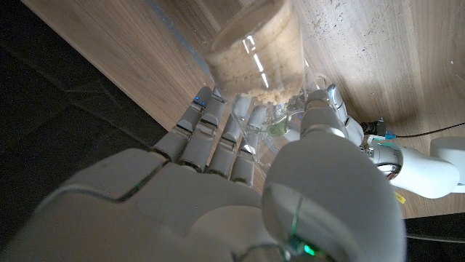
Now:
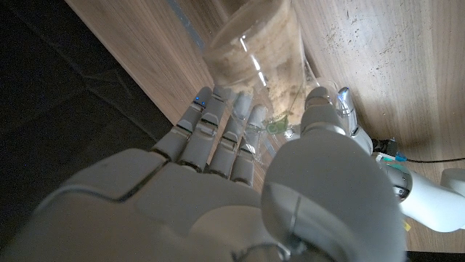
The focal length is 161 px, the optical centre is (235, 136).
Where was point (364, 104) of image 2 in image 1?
[353, 86]
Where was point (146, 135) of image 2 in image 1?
[139, 143]
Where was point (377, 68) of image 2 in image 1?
[363, 50]
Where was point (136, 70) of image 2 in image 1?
[120, 78]
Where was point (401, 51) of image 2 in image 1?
[384, 30]
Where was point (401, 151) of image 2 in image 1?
[390, 128]
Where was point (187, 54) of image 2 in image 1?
[173, 55]
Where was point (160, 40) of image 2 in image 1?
[143, 44]
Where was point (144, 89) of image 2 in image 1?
[131, 96]
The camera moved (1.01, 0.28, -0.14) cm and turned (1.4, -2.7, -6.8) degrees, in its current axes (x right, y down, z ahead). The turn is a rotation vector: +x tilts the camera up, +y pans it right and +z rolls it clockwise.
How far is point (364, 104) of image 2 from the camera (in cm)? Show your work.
In image 1: (353, 86)
Lens distortion: small
Corrected for the turn = (353, 86) rotated by (-1.4, 2.7, 6.8) degrees = (369, 104)
Disparity in x = 369 - 364 = 5 px, too small to triangulate
Estimated depth ≈ 35.4 cm
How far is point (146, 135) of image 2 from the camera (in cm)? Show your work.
In image 1: (139, 143)
Lens distortion: small
Corrected for the turn = (139, 143) rotated by (-1.4, 2.7, 6.8) degrees = (149, 136)
Disparity in x = 149 - 146 = 3 px, too small to triangulate
Estimated depth ≈ 49.2 cm
